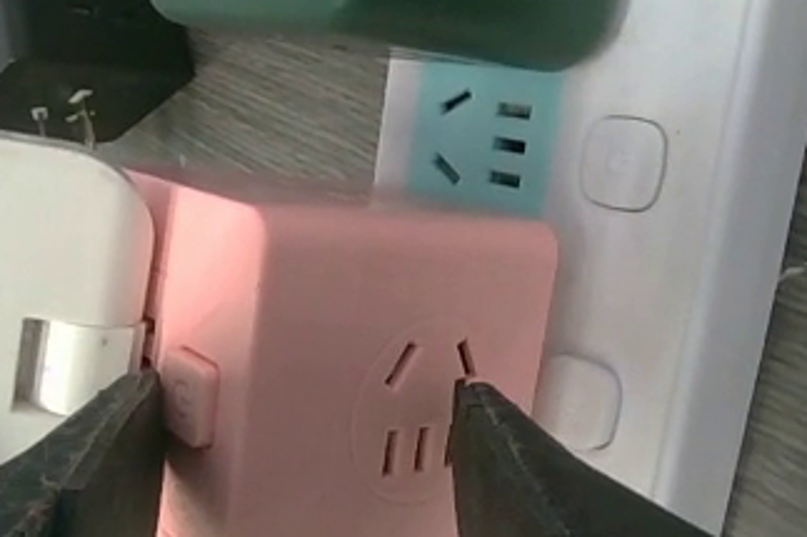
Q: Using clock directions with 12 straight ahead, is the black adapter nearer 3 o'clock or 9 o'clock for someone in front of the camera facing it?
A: 3 o'clock.
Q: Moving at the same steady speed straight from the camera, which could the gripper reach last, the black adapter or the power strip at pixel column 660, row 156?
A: The black adapter.
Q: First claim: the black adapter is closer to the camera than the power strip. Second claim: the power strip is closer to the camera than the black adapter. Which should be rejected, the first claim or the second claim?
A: The first claim.
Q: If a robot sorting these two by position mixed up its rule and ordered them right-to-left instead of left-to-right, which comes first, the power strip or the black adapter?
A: The power strip.
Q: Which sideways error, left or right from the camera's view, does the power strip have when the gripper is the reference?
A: Right.
